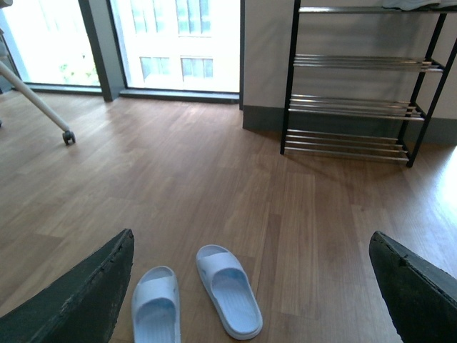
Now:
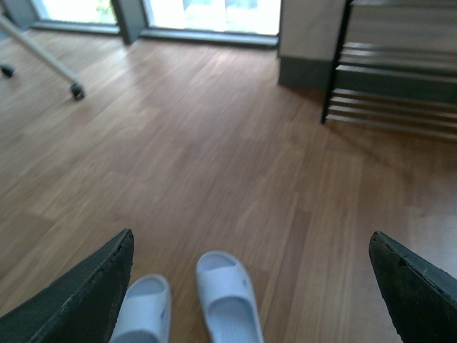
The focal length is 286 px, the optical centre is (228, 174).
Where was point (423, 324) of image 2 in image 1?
on the gripper
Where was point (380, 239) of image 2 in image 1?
on the gripper
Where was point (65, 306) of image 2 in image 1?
on the gripper
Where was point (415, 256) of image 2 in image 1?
on the gripper
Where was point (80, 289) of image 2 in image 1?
on the gripper
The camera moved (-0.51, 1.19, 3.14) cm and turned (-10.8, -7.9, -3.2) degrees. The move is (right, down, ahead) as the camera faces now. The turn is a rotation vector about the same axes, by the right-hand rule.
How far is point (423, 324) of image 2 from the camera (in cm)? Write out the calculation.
Match in image 1: it moves with the camera, so can't triangulate
Depth: about 7.5 cm
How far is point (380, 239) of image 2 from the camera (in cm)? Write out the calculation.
Match in image 1: it moves with the camera, so can't triangulate
Depth: about 9.3 cm
